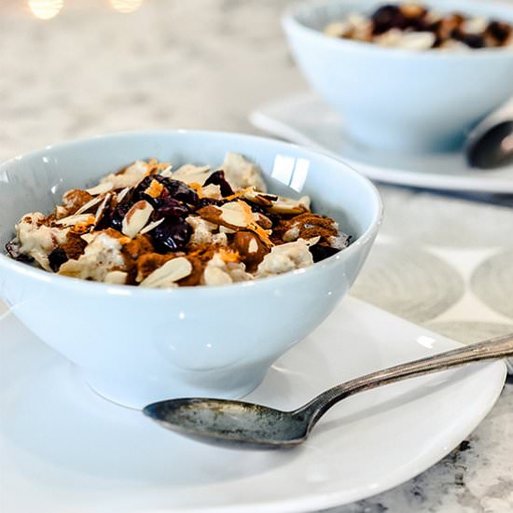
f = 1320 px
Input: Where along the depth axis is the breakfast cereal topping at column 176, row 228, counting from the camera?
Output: 433 mm
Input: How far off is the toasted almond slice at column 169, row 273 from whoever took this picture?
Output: 411 mm
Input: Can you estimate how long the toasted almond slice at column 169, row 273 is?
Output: 17 mm
